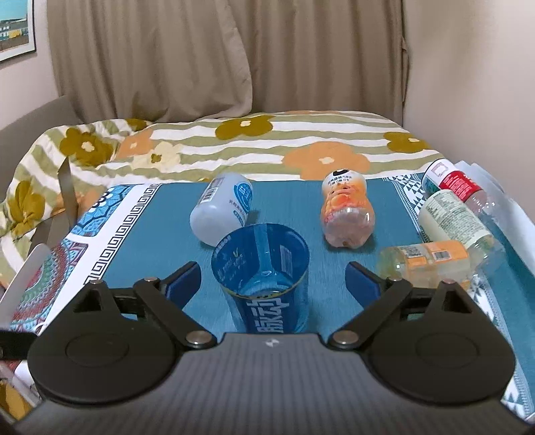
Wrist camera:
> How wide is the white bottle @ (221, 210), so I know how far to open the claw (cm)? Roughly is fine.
Probably around 6 centimetres.
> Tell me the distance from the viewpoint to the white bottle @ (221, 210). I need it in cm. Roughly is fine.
About 25 centimetres.
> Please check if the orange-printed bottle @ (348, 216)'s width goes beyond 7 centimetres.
No
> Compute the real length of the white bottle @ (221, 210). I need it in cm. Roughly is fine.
I'd put the white bottle @ (221, 210) at 9 centimetres.
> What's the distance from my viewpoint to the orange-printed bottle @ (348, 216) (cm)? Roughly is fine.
The depth is 23 centimetres.
